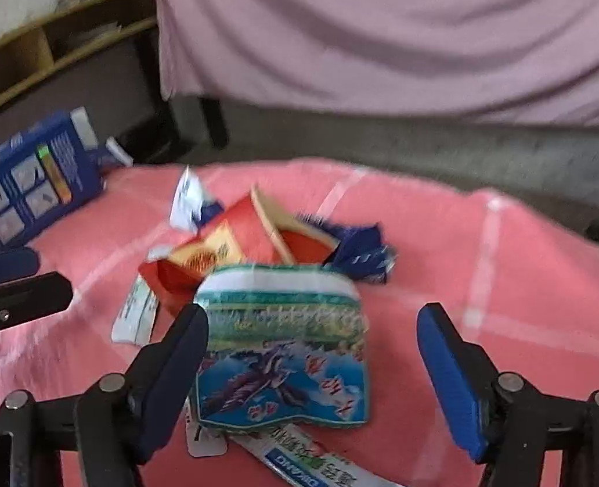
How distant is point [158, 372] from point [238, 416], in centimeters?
5.8
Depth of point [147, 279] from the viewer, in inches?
5.7
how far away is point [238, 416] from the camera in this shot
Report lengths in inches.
4.8
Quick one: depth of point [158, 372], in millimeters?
78
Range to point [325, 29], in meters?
0.802
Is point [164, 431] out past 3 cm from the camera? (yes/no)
Yes
